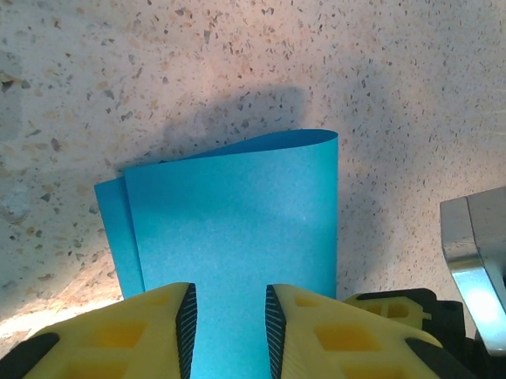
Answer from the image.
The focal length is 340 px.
1. How should I move — left/right, up/down — so the gripper aims at the blue paper sheet located at (x=235, y=219)?
1 millimetre to the right and 3 millimetres up
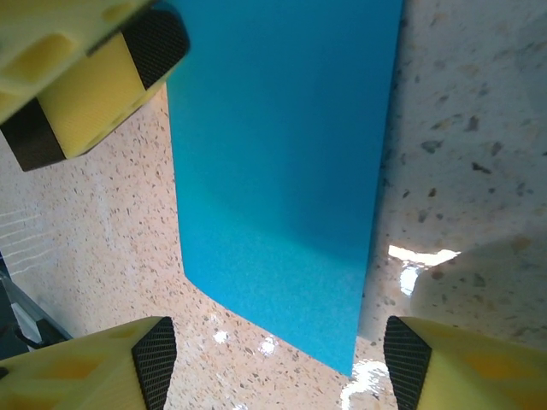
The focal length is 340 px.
2. How should I move — left/right, up/down — so the gripper aims at the blue sheet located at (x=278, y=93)?
1 millimetre to the left and 58 millimetres up
